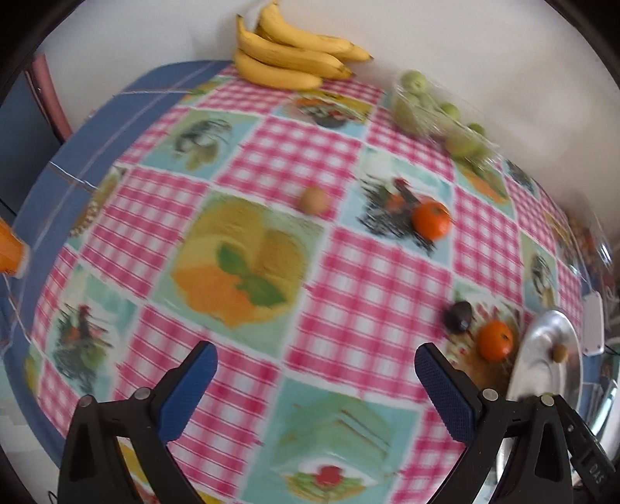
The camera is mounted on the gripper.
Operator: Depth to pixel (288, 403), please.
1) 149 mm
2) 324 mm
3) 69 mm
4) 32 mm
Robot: 1
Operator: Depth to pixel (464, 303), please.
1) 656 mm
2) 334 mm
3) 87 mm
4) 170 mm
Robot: 4
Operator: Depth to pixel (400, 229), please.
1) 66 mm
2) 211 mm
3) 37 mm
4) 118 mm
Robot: 2
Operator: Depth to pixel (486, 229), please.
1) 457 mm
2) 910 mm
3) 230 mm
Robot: 3
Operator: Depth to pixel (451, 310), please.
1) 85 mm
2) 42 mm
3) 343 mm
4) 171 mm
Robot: 4
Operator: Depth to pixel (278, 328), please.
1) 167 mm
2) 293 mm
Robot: 1
